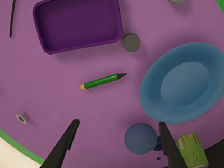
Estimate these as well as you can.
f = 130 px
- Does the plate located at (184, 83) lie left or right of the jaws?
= right
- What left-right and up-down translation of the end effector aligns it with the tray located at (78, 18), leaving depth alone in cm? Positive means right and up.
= [-6.6, 7.6]
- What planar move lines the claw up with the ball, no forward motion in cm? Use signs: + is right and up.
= [3.2, -13.2]
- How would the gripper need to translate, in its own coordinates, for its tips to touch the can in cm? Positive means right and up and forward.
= [17.2, -21.2, 6.4]
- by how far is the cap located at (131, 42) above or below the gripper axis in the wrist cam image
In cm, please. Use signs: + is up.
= 4.0
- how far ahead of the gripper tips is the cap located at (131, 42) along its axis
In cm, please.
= 10.6
